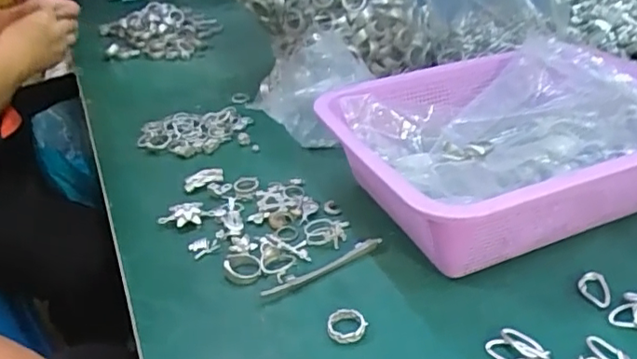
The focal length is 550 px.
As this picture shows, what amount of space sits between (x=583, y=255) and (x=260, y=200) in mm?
268

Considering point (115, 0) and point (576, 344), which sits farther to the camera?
point (115, 0)

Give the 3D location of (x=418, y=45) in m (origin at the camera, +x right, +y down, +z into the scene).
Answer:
(0.115, -0.154, 0.628)

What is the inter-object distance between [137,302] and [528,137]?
0.333 metres

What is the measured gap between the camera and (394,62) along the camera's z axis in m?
0.614

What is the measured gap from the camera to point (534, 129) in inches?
18.60

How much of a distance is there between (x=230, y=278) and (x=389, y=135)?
7.35 inches

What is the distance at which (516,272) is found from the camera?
0.385 meters

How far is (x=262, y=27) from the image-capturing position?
67.9 centimetres

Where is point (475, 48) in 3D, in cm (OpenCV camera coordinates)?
(17.7, -14.7, 61.1)

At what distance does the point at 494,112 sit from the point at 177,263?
0.993 ft

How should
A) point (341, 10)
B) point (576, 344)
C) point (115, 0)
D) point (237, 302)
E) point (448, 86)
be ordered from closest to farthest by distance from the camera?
point (576, 344)
point (237, 302)
point (448, 86)
point (341, 10)
point (115, 0)

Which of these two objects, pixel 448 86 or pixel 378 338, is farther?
pixel 448 86

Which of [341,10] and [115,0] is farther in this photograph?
[115,0]

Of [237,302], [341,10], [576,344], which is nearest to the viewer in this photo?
[576,344]

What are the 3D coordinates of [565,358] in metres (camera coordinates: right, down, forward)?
(0.146, 0.106, 0.315)

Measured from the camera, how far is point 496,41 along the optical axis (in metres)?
0.607

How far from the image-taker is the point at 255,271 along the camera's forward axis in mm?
408

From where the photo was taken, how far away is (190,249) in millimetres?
437

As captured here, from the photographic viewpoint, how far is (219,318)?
0.379 m

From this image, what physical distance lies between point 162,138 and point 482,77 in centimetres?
33.8

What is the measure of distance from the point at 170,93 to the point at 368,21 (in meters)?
0.292

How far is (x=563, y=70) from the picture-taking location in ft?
1.560
